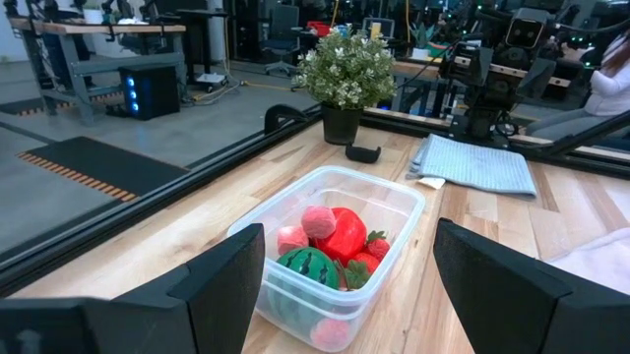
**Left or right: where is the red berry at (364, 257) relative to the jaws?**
The answer is right.

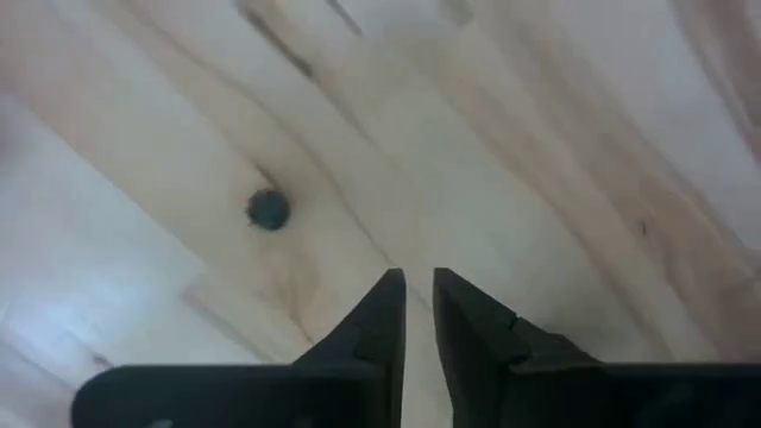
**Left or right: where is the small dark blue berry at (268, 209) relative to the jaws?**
The answer is left.

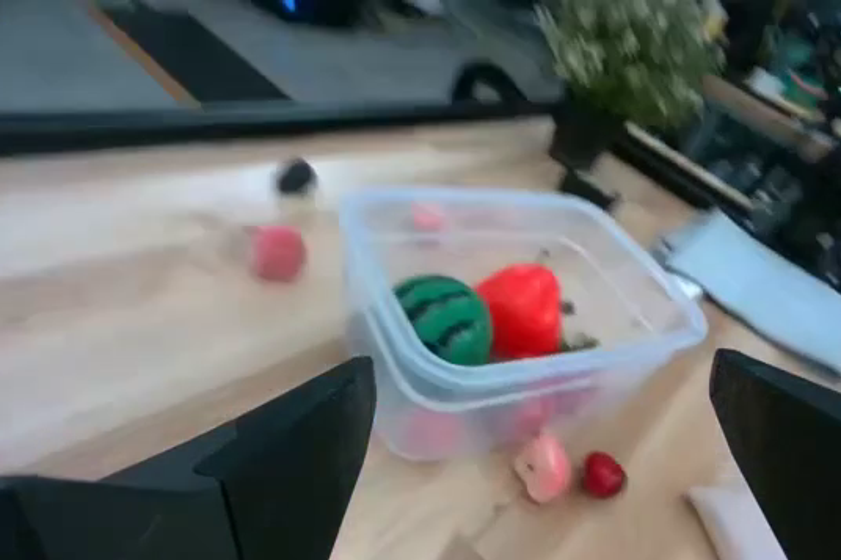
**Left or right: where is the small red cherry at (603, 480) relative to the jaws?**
The answer is right.

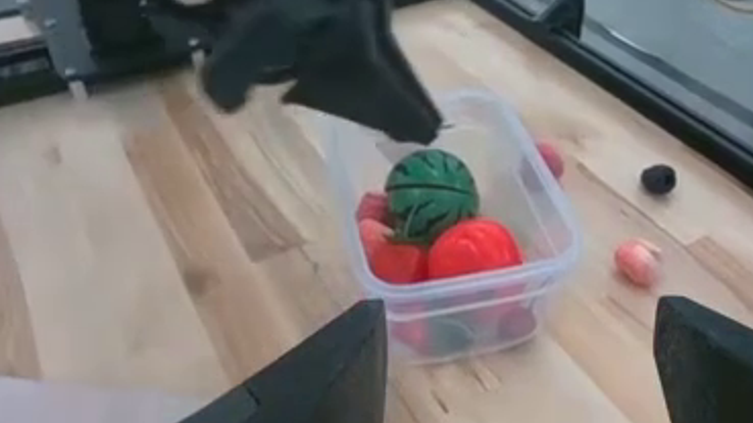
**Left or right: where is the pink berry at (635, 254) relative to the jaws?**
The answer is right.

